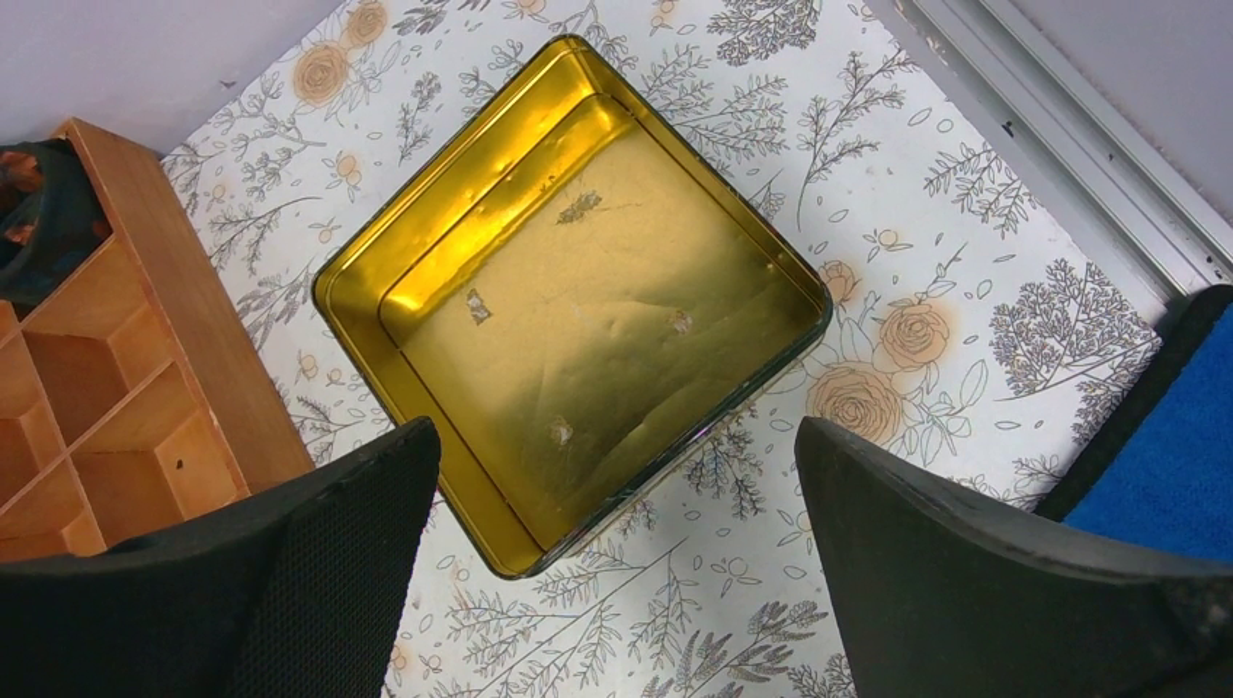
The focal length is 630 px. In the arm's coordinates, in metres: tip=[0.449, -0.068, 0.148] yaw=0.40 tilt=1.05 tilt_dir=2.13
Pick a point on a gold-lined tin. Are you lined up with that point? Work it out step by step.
Gold-lined tin: at (567, 301)
Where the gripper would land if lowered straight down: (689, 441)
Gap right in the picture ≈ -0.066 m
Gap up in the picture ≈ 0.069 m
Picture right, in the arm's axes = (cos(yaw), sin(yaw)) = (cos(0.40), sin(0.40)) = (0.921, 0.389)
Picture up, in the arm's axes = (-sin(yaw), cos(yaw)) = (-0.389, 0.921)
Move = gap right · picture right + gap up · picture up = -0.066 · (0.921, 0.389) + 0.069 · (-0.389, 0.921) = (-0.088, 0.038) m
Goal = tip + move = (0.449, -0.068) + (-0.088, 0.038) = (0.361, -0.030) m
Distance to move = √((-0.088)² + 0.038²) = 0.096 m
Lined up (within 0.02 m)? 0.096 ≥ 0.02, so no
